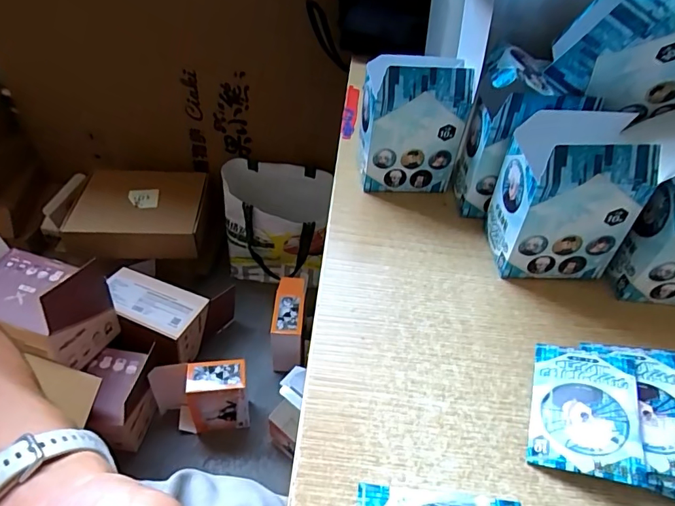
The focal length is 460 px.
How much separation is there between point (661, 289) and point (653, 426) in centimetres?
14.5

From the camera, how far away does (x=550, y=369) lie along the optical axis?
1.172 feet

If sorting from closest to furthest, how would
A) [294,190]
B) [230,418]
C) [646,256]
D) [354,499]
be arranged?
[354,499] < [646,256] < [230,418] < [294,190]

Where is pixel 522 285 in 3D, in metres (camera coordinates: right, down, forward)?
(0.174, 0.030, 0.429)

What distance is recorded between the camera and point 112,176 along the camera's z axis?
52.40 inches

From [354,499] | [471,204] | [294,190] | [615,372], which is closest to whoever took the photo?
[354,499]

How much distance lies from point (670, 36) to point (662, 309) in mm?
233

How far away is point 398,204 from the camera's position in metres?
0.504

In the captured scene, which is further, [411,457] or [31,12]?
[31,12]

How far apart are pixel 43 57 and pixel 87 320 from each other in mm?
911

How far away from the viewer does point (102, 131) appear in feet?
4.920

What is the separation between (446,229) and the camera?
0.477 meters

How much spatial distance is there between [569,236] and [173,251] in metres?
1.016

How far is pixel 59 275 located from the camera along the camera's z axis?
3.316 feet

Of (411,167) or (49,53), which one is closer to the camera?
(411,167)

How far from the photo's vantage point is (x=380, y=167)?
19.20 inches

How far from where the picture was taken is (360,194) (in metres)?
0.508

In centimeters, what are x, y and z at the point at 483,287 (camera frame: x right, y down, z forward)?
(13.5, 3.2, 42.3)

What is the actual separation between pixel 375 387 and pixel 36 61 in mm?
1576

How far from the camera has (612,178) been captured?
35.1 cm

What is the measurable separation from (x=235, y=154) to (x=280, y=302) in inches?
19.59

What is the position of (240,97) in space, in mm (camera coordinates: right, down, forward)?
(-266, -426, 1252)

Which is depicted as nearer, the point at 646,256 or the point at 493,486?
the point at 493,486
